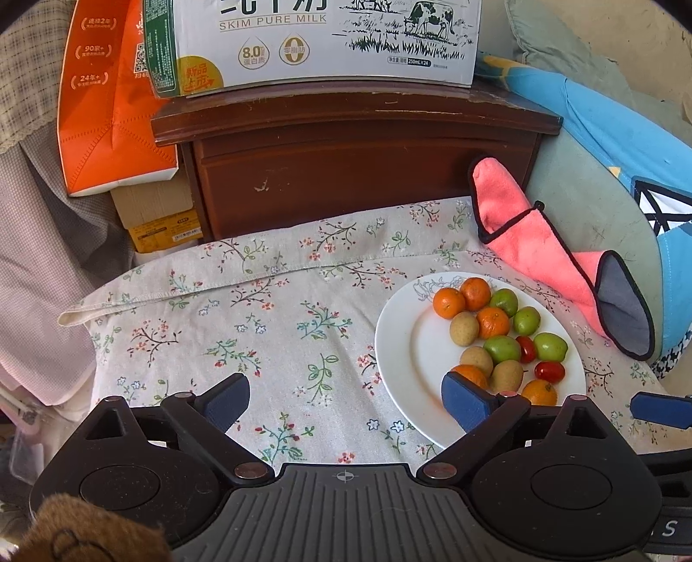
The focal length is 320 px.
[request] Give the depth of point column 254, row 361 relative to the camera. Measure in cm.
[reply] Close to 25.7 cm.
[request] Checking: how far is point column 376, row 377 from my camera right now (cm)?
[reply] 25.2 cm, roughly.
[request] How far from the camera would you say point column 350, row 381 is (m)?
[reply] About 0.249 m from the camera.
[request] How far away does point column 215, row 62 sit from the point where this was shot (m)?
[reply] 0.236 m from the camera.
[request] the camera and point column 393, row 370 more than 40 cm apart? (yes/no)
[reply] no
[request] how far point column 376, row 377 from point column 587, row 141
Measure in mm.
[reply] It comes to 397 mm.
